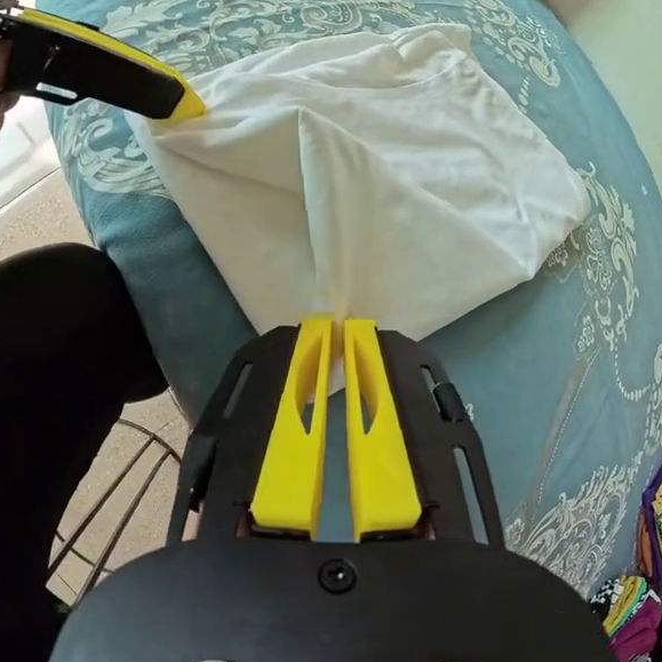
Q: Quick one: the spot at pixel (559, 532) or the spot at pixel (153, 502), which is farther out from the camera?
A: The spot at pixel (153, 502).
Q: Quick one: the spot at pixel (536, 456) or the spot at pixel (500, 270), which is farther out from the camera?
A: The spot at pixel (536, 456).
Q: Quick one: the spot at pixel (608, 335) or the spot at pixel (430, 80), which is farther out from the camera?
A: The spot at pixel (608, 335).
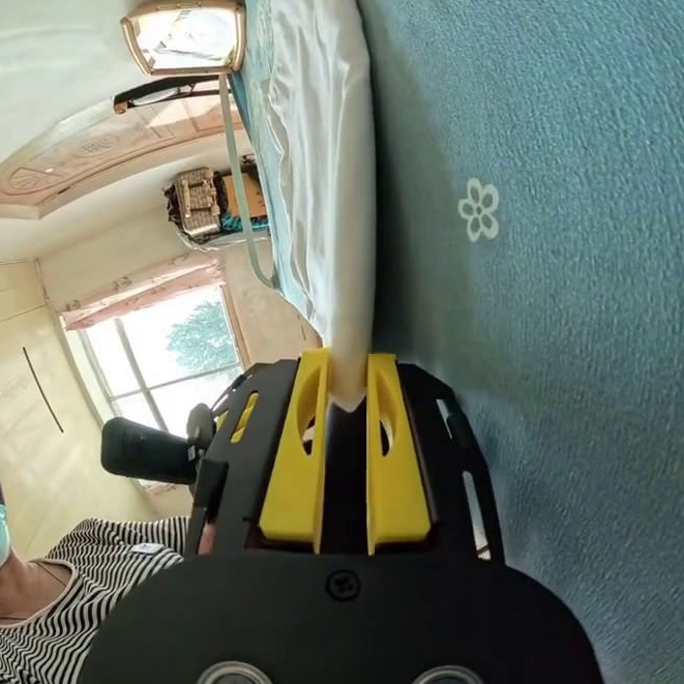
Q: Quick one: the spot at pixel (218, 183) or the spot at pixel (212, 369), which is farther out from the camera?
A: The spot at pixel (212, 369).
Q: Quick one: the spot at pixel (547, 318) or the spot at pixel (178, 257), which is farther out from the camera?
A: The spot at pixel (178, 257).
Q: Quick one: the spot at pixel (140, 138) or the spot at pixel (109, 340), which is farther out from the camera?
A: The spot at pixel (109, 340).
